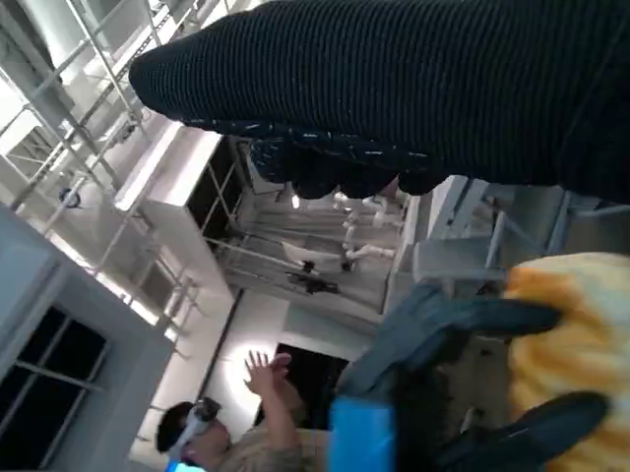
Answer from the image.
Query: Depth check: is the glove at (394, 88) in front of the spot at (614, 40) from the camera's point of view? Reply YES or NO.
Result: NO
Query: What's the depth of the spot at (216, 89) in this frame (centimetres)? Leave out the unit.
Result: 11.2
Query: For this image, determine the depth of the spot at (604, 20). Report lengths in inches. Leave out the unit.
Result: 3.3
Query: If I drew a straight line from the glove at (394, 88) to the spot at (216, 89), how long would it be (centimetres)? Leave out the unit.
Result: 4.9
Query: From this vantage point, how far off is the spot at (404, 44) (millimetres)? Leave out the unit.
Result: 102
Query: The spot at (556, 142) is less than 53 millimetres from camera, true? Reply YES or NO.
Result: NO
